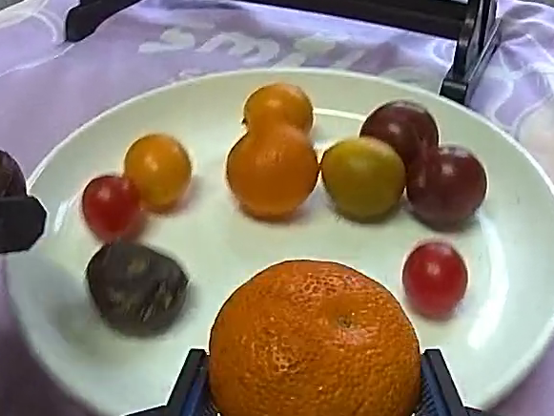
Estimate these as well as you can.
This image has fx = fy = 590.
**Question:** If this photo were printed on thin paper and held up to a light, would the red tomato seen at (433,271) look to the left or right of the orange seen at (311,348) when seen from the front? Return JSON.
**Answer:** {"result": "right"}

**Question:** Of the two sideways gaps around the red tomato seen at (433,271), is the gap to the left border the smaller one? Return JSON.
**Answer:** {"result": "no"}

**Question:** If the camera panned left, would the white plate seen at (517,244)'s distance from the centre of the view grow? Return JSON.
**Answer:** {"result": "yes"}

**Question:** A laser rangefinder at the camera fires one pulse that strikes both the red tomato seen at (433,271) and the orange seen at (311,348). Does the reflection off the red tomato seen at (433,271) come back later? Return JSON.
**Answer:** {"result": "yes"}

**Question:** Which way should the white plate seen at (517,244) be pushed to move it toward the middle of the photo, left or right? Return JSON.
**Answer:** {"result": "left"}

